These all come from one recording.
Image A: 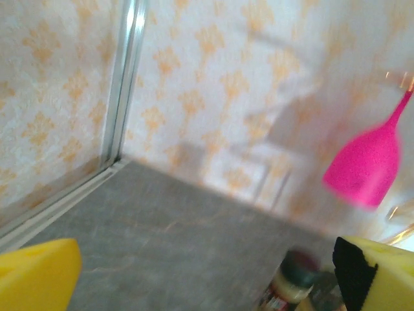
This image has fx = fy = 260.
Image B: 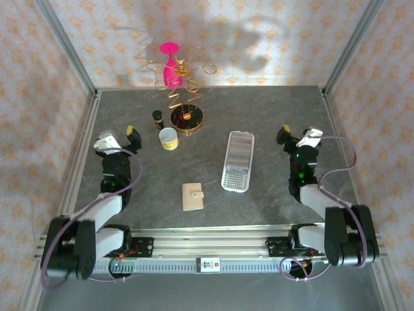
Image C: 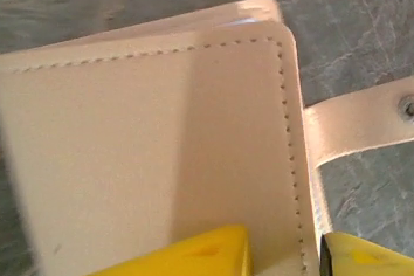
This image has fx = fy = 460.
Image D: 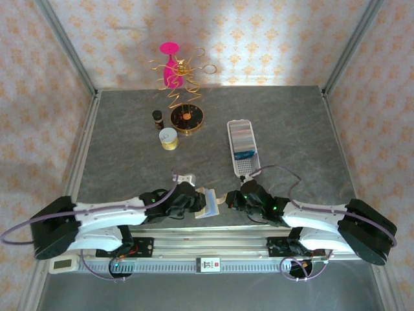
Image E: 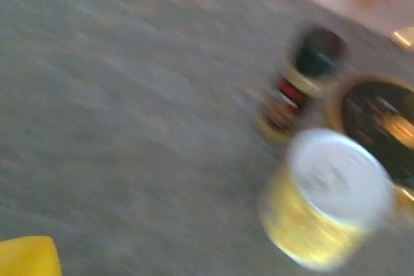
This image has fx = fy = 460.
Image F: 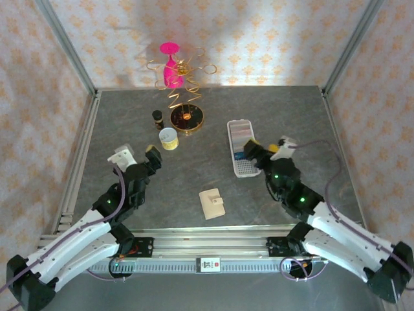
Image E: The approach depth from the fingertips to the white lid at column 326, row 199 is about 17.3 centimetres.
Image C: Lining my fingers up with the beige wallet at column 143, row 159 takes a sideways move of 2.8 centimetres to the left.
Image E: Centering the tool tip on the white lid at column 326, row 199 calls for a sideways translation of 3.0 centimetres to the right.
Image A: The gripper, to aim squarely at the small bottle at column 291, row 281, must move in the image down.
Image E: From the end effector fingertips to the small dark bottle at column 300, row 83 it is 27.1 centimetres.
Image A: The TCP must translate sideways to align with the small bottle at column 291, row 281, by 9.0 centimetres to the right.
